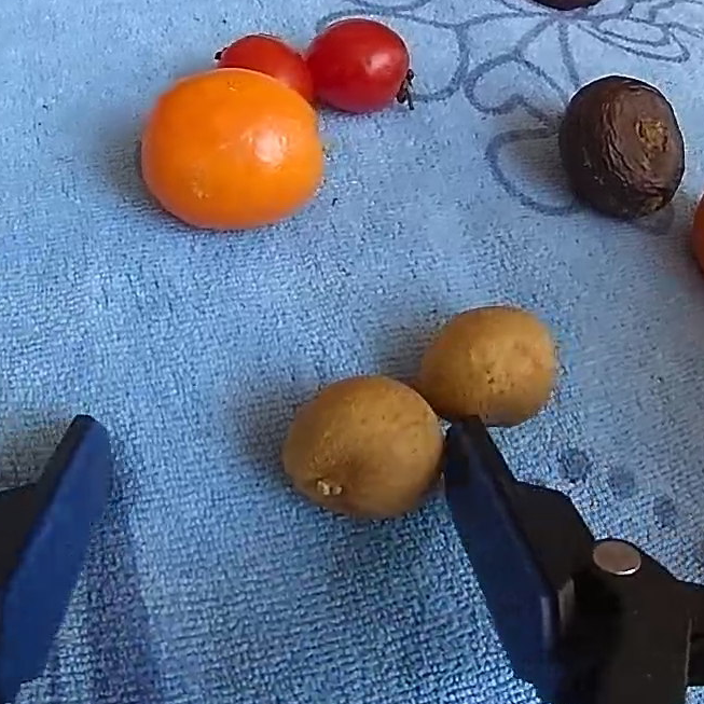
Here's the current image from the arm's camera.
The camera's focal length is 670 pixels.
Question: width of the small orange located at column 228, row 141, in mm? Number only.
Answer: 40

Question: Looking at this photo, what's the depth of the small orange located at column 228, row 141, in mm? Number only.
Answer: 137

